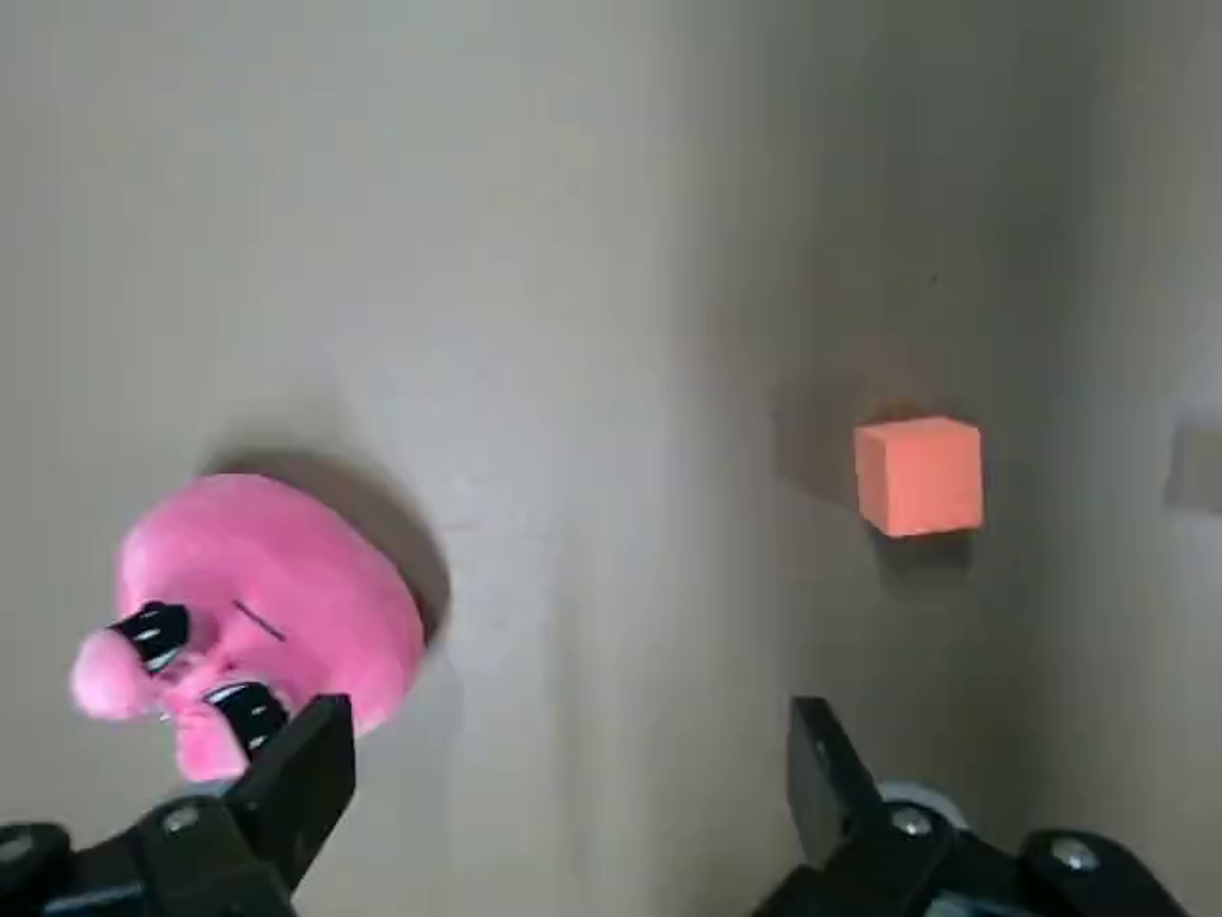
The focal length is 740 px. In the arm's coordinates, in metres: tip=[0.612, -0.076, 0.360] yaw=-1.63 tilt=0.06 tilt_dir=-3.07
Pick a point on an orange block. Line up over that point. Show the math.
Orange block: pixel (919, 467)
Going straight down, the gripper lands at: (606, 442)
Gap right in the image ≈ 0.194 m
Gap up in the image ≈ -0.008 m
Image right, in the arm's axes = (cos(yaw), sin(yaw)) = (cos(-1.63), sin(-1.63)) = (-0.059, -0.998)
Image up, in the arm's axes = (-sin(yaw), cos(yaw)) = (0.998, -0.059)
Move = gap right * image right + gap up * image up = 0.194 * (-0.059, -0.998) + (-0.008) * (0.998, -0.059) = (-0.019, -0.193) m
Target = tip + move = (0.612, -0.076) + (-0.019, -0.193) = (0.593, -0.269) m
Distance to move = sqrt((-0.019)^2 + (-0.193)^2) = 0.194 m
Lined up before the move (within 0.02 m)? 0.194 >= 0.02, so no
